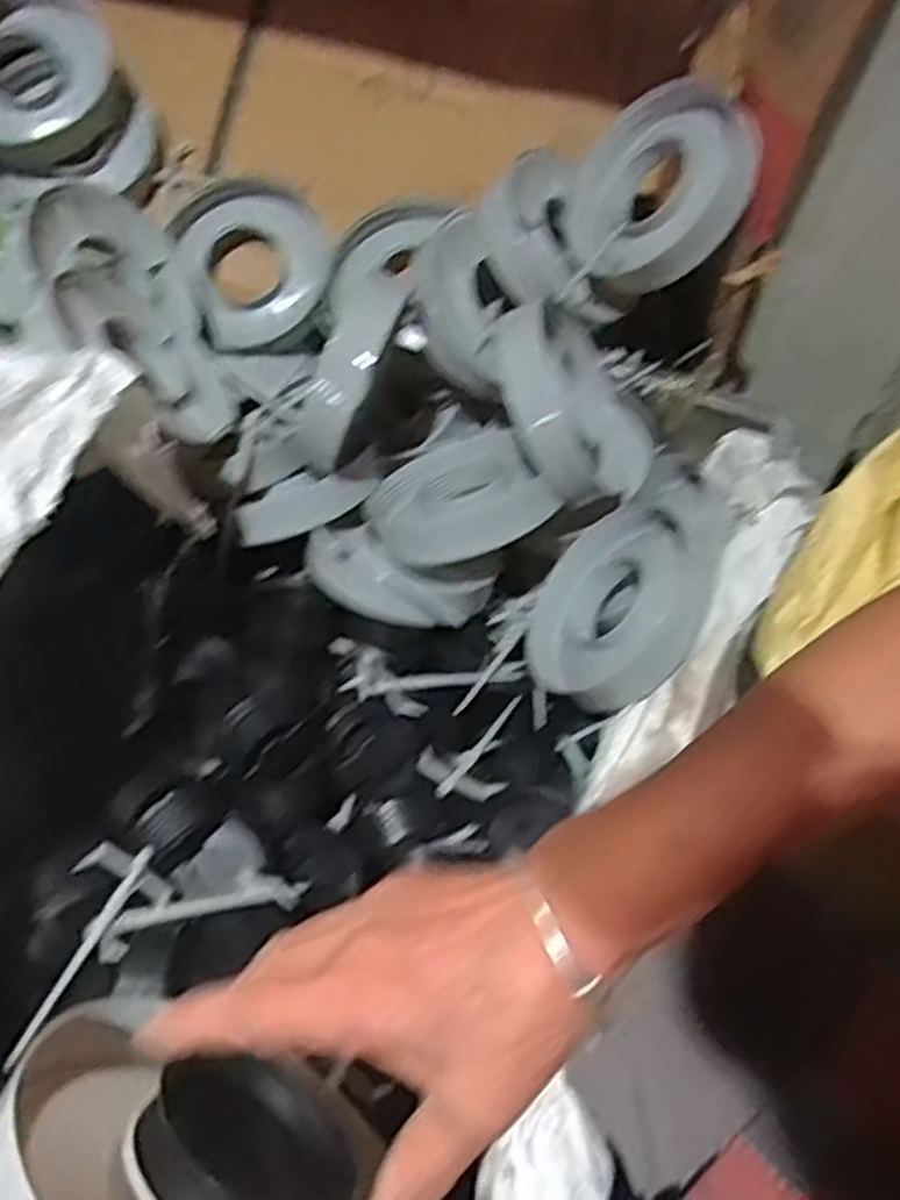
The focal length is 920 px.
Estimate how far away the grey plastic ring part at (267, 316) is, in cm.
84.8
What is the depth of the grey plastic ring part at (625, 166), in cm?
75.1
